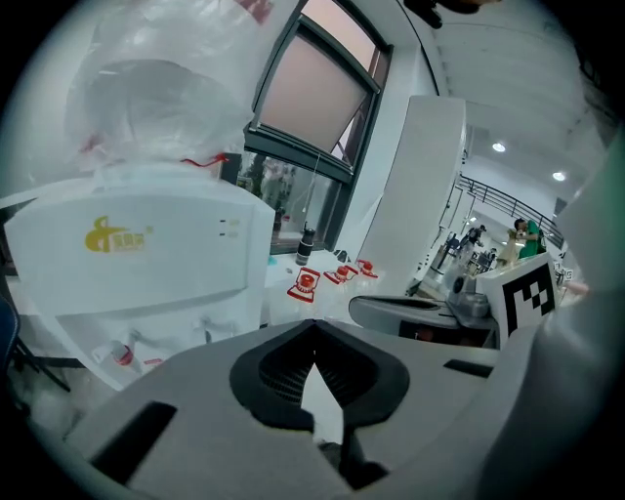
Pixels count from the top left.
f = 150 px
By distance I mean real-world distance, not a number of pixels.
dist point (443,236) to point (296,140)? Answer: Approximately 169.8 centimetres.
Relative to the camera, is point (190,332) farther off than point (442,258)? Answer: no
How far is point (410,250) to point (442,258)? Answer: It's about 226.5 centimetres.
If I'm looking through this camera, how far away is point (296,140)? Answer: Maybe 71.6 centimetres.
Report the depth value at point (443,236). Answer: I'd say 129.1 centimetres.
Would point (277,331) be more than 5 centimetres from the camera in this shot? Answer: yes
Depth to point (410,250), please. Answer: Point (410,250) sits about 87.8 centimetres away.
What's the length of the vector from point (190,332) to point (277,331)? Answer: Around 17.5 centimetres, point to point.
